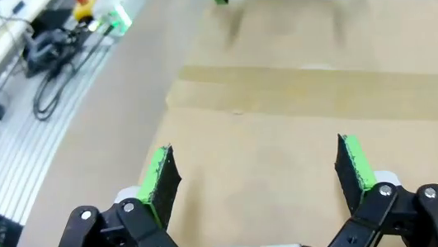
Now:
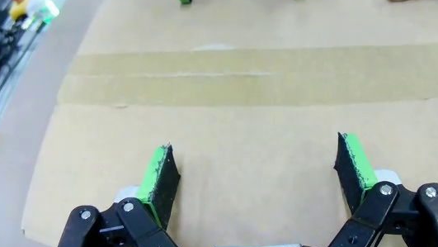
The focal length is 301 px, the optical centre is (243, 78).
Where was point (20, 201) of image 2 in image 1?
[94, 199]
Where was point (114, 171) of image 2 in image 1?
[238, 174]
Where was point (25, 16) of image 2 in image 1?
[91, 18]
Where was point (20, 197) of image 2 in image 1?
[95, 194]
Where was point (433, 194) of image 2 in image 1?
on the gripper
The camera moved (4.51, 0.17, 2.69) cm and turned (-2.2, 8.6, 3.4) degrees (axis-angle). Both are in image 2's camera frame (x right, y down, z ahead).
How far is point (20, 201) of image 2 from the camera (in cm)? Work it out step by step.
Match in image 1: (94, 199)
Lens distortion: too large to triangulate
Depth ~ 25.5 cm
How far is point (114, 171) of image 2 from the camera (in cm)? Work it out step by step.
Match in image 1: (238, 174)
Lens distortion: too large to triangulate
Depth ~ 15.0 cm
